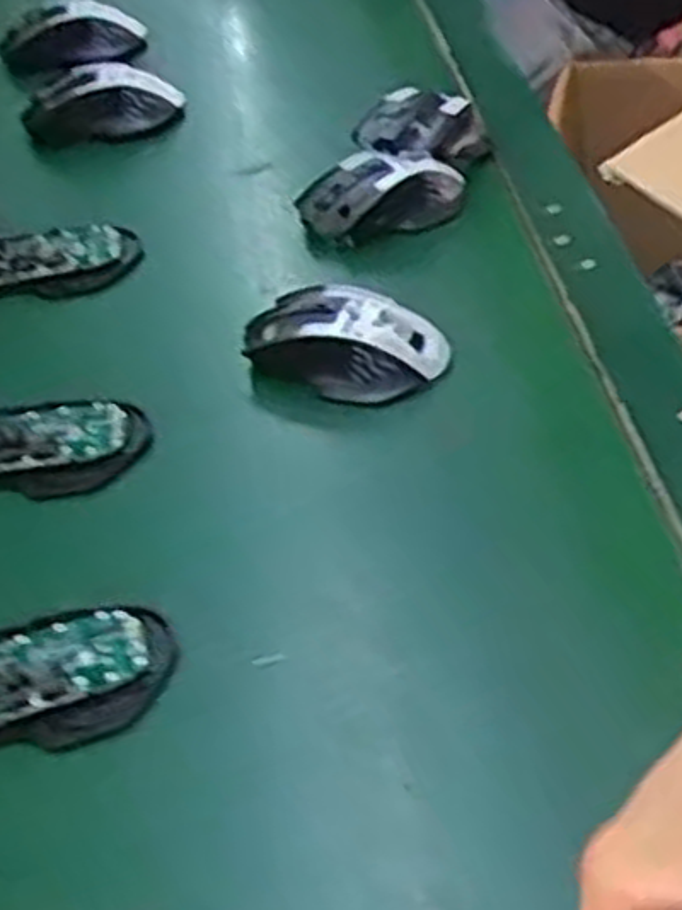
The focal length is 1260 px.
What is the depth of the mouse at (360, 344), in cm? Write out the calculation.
Endpoints: (266, 308), (440, 379)
Physical size ≈ 10.7 cm
Size in the image = sqrt((440 - 266)^2 + (379 - 308)^2) = 188 px
Depth = focal length * physical size / size in the image = 1260 * 10.7 / 188 = 71.7 cm
